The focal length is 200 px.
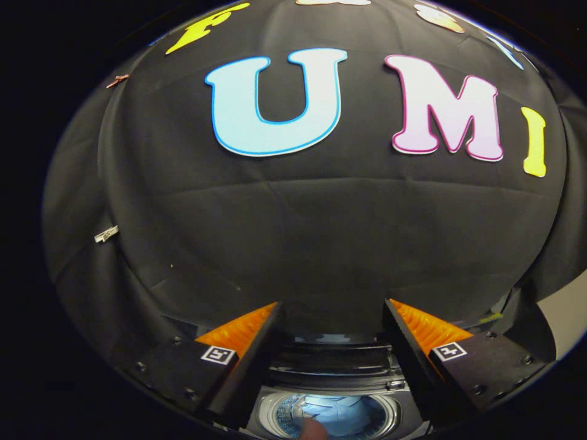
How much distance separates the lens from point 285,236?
0.492 meters

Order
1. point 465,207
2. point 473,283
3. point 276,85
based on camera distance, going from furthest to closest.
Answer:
1. point 473,283
2. point 465,207
3. point 276,85

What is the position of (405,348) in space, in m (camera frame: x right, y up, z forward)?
(0.056, -0.081, 0.074)

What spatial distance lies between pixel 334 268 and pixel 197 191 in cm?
43.0

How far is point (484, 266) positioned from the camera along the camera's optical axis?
0.449 m

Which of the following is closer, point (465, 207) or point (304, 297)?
point (465, 207)

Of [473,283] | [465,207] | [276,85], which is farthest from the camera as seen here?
[473,283]

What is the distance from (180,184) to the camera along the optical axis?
0.466 meters

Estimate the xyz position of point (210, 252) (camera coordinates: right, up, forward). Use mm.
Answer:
(-246, -104, 546)

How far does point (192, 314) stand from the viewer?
2.413ft

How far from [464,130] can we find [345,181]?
0.353 meters

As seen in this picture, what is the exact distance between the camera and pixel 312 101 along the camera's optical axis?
0.351 meters

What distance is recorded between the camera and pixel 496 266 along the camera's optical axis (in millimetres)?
437

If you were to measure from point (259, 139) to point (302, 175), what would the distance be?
133 millimetres

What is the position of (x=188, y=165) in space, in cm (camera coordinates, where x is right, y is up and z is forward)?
(-27.2, 15.5, 44.2)

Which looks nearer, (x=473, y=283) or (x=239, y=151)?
(x=239, y=151)

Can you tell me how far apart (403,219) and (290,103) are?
1.333 ft

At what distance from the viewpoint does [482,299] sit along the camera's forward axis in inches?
20.20

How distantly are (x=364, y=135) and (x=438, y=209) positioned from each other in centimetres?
28.3

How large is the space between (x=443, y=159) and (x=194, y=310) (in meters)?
1.069

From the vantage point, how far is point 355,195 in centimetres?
42.9

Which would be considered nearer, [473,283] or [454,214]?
[454,214]

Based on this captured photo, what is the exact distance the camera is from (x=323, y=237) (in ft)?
1.584
